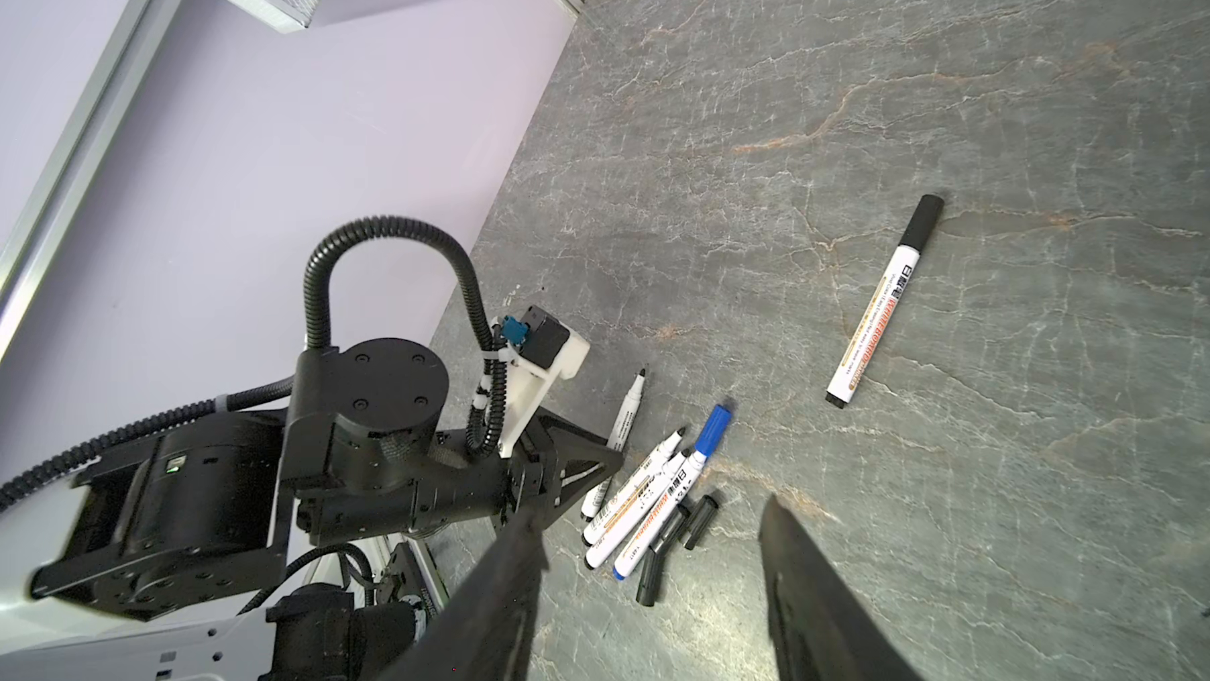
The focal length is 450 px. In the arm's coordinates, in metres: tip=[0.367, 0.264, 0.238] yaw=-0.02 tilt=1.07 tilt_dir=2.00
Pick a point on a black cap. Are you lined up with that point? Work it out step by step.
Black cap: pixel (919, 230)
Spot straight below the gripper: (898, 513)
Error right in the picture ≈ 0.049 m
Error up in the picture ≈ 0.148 m
Picture right, in the arm's axes = (cos(yaw), sin(yaw)) = (cos(-0.02), sin(-0.02)) = (1.000, -0.020)
Picture up, in the arm's axes = (-sin(yaw), cos(yaw)) = (0.020, 1.000)
Move = error right * picture right + error up * picture up = 0.049 * (1.000, -0.020) + 0.148 * (0.020, 1.000) = (0.052, 0.147) m
Goal = tip + move = (0.367, 0.264) + (0.052, 0.147) = (0.419, 0.411) m
Distance to move = sqrt(0.052^2 + 0.147^2) = 0.156 m
Lined up (within 0.02 m)? 0.156 >= 0.02, so no
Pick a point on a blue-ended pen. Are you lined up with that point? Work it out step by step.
Blue-ended pen: pixel (718, 420)
Spot straight below the gripper: (898, 513)
Error right in the picture ≈ -0.104 m
Error up in the picture ≈ 0.057 m
Picture right, in the arm's axes = (cos(yaw), sin(yaw)) = (cos(-0.02), sin(-0.02)) = (1.000, -0.020)
Picture up, in the arm's axes = (-sin(yaw), cos(yaw)) = (0.020, 1.000)
Move = error right * picture right + error up * picture up = -0.104 * (1.000, -0.020) + 0.057 * (0.020, 1.000) = (-0.103, 0.059) m
Goal = tip + move = (0.367, 0.264) + (-0.103, 0.059) = (0.264, 0.323) m
Distance to move = sqrt((-0.103)^2 + 0.059^2) = 0.119 m
Lined up (within 0.02 m)? 0.119 >= 0.02, so no
